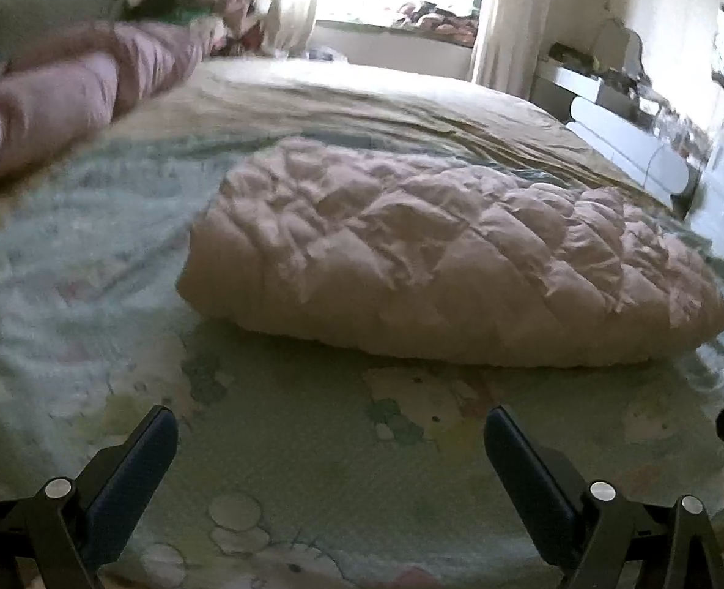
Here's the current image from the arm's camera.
[INFO] nearer the camera, the pale pink quilted padded garment @ (x=446, y=255) or the light green cartoon-print sheet @ (x=305, y=457): the light green cartoon-print sheet
[INFO] the spot at pixel (x=466, y=149) depth (from camera): 74.4 cm
[INFO] the spot at pixel (x=528, y=515) range from camera: 7.9 cm
[INFO] closer to viewer the spot at pixel (x=290, y=229) vs the spot at pixel (x=537, y=81): the spot at pixel (x=290, y=229)
[INFO] the spot at pixel (x=477, y=61) depth value: 232.0 cm
[INFO] the spot at pixel (x=277, y=520) depth (from camera): 19.1 cm
[INFO] the spot at pixel (x=537, y=81) to the pale pink quilted padded garment @ (x=446, y=255) dist: 304.4 cm
[INFO] the spot at pixel (x=273, y=535) depth (from camera): 18.4 cm
